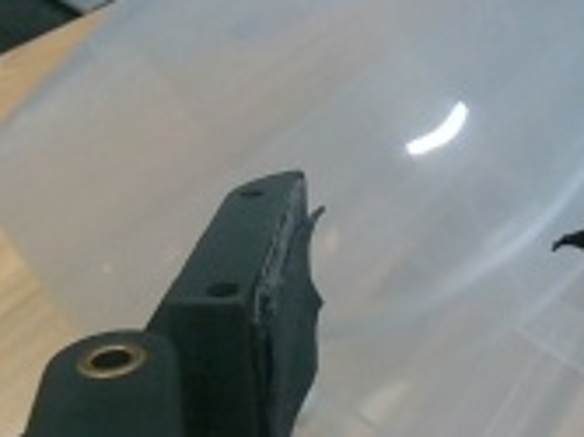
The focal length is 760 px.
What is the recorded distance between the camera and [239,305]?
0.258 feet

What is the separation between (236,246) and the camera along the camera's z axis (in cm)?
9.2

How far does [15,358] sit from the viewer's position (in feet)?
1.297

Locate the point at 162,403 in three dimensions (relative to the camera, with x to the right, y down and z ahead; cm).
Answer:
(-1.1, 1.7, 6.9)

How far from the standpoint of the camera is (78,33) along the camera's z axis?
587 mm

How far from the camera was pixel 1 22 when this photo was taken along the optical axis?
170.5 cm

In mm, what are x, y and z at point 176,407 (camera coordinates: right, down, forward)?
(-10, 17, 69)

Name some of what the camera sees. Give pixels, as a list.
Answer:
- lid (431, 50)

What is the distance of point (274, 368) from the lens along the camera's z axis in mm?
85

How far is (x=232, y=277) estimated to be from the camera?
0.275 ft

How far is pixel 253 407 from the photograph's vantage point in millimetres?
81
